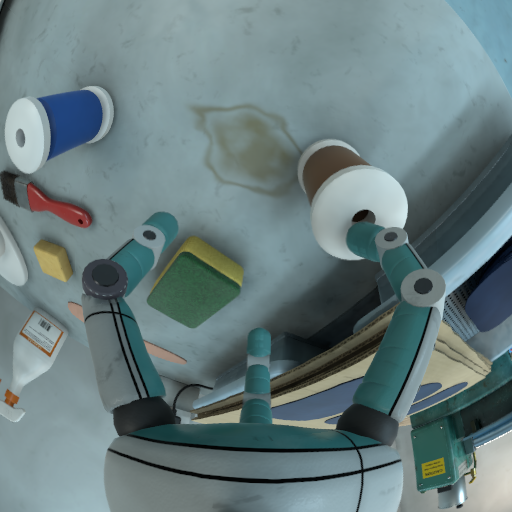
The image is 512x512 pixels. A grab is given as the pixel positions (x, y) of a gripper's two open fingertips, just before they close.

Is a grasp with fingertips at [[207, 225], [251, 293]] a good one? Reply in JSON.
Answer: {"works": false, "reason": "slips"}

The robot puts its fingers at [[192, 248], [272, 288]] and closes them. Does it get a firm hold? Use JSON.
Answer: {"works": false, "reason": "finger_hits_object"}

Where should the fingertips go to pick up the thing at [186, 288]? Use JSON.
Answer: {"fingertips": [[175, 243], [242, 285]]}

